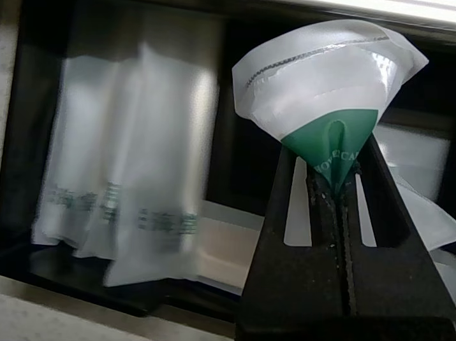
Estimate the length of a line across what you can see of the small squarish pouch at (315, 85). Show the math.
Actual span ~ 4.2 cm
Endpoints: (278, 140), (361, 20)
Span in the image = sqrt((361 - 278)**2 + (140 - 20)**2) = 146 px
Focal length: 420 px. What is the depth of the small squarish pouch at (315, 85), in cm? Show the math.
Depth = focal length * actual span / span in the image = 420 * 4.2 / 146 = 12.1 cm
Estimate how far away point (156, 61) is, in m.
0.174
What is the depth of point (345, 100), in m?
0.112
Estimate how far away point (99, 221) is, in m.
0.187
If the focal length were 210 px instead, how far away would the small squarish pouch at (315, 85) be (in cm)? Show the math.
Depth = focal length * actual span / span in the image = 210 * 4.2 / 146 = 6.0 cm
